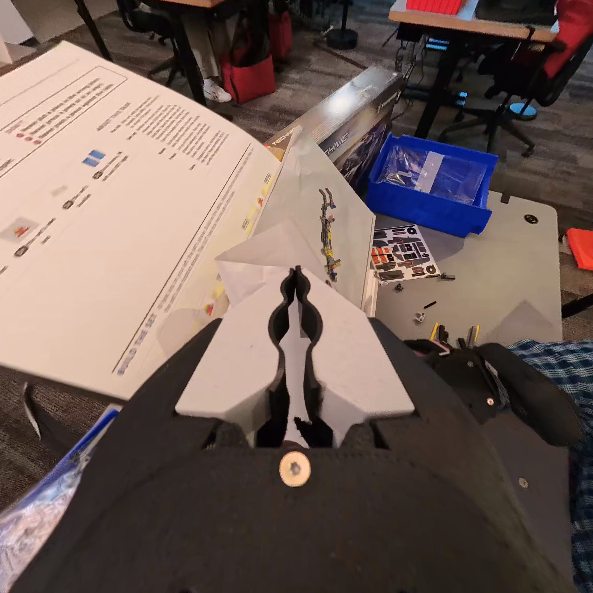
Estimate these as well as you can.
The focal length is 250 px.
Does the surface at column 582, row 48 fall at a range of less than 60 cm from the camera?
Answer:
no
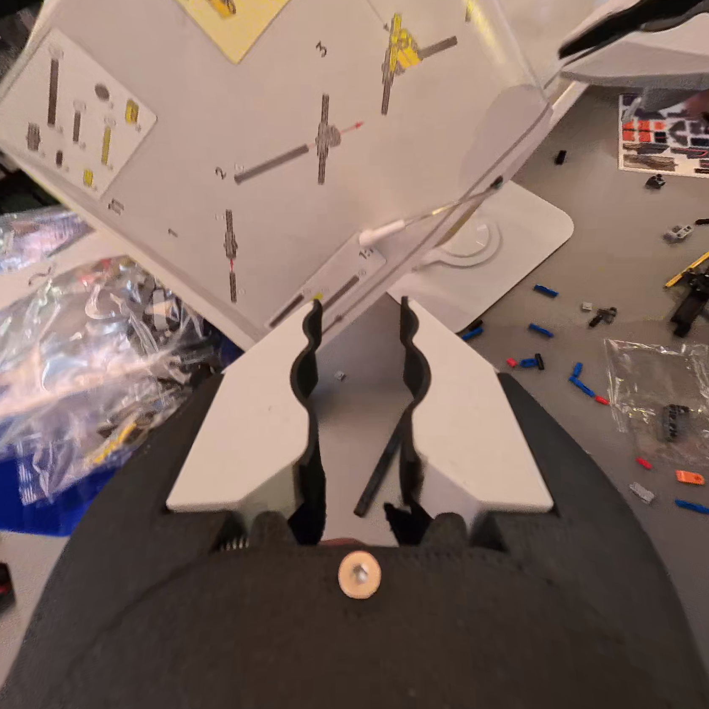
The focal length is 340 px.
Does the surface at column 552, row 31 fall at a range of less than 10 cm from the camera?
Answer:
no
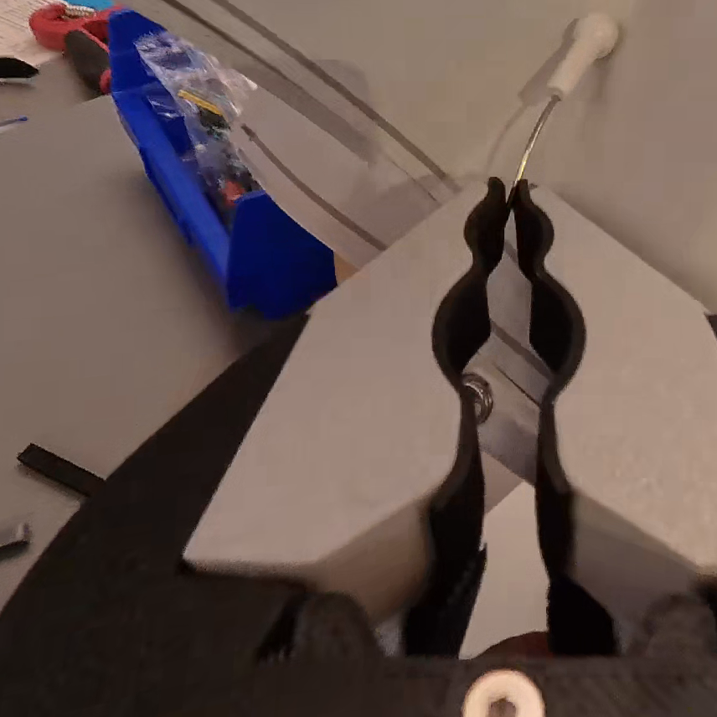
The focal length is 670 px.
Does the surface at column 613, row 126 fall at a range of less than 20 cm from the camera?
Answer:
yes
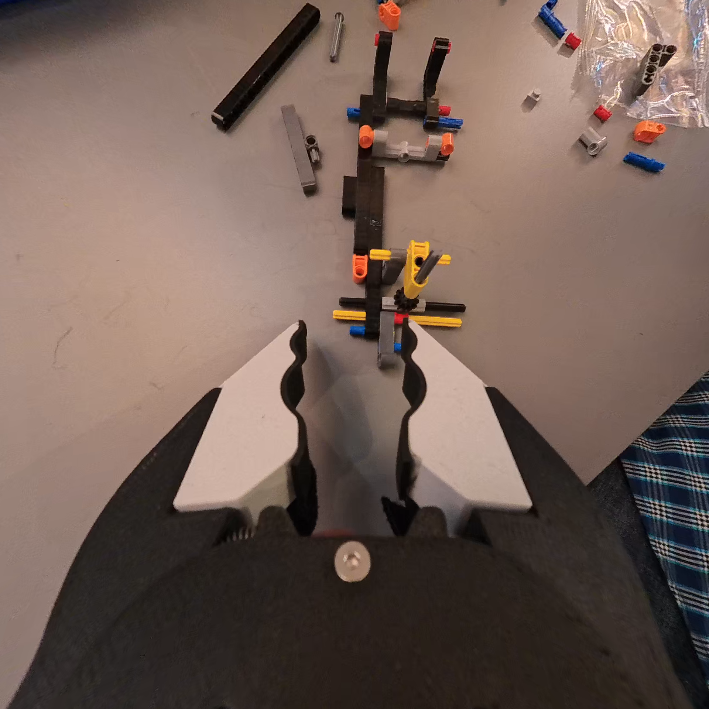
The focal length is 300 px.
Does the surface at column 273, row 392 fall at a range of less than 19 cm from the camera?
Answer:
yes
